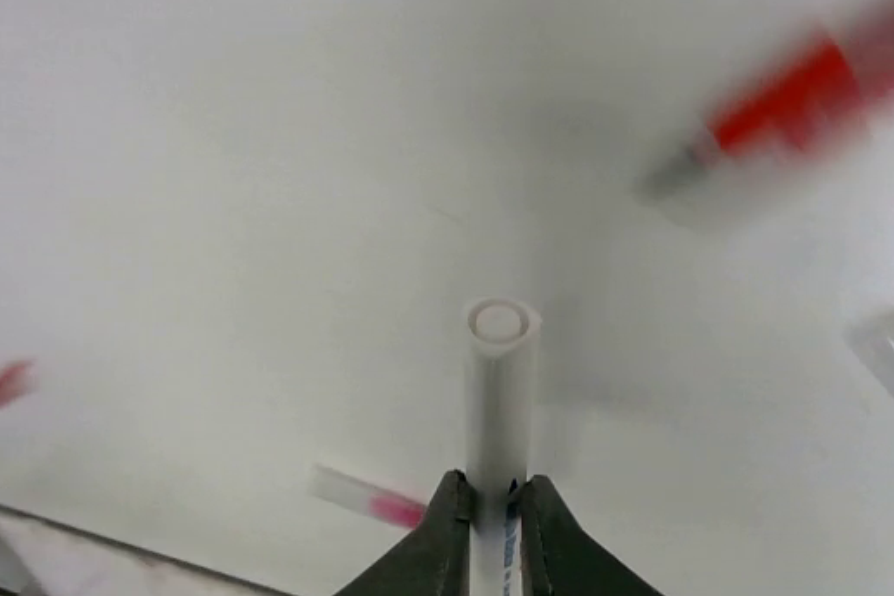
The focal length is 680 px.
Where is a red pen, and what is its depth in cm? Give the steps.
Position in the image: (820, 96)
Edges: (823, 39), (869, 106)
Span in the image = √((869 - 823)² + (106 - 39)²) = 81 px
True span ≈ 1.7 cm
Depth = focal length × true span / span in the image = 680 × 1.7 / 81 = 14.3 cm
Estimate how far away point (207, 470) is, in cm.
32.4
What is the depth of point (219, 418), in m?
0.294
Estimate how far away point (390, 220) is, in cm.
20.4
